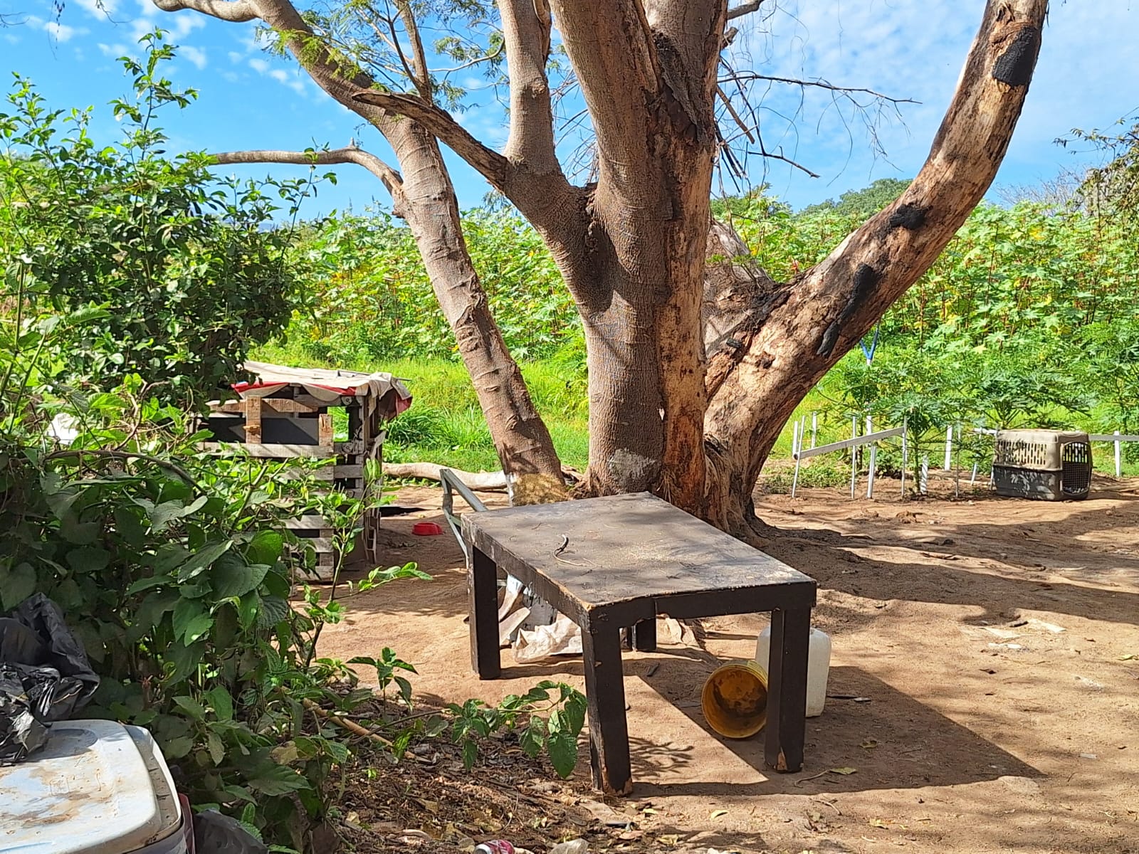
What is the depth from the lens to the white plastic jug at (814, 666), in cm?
410.2
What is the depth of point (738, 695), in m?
3.973
